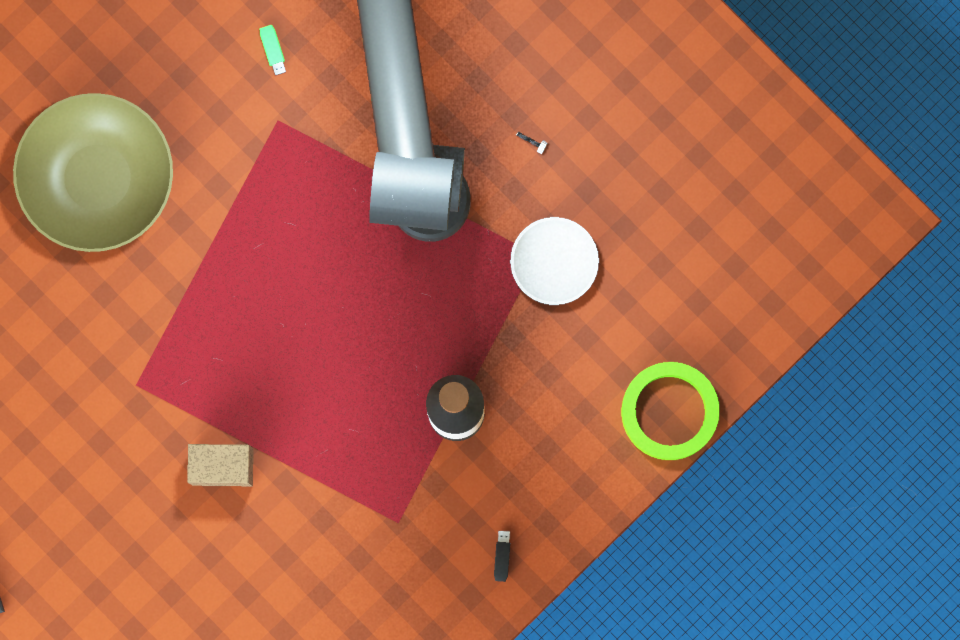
distance from the USB stick at (272, 49) to the bottle at (455, 407) ... 51 cm
distance from pixel (47, 236) to the box at (220, 465) ... 31 cm
distance from pixel (557, 230) to pixel (556, 355) ... 13 cm
distance from pixel (569, 240) to pixel (452, 167) ... 56 cm
distance from pixel (675, 552) to pixel (693, 474) ... 10 cm
sensor-to-pixel (47, 236) distance ... 364 cm
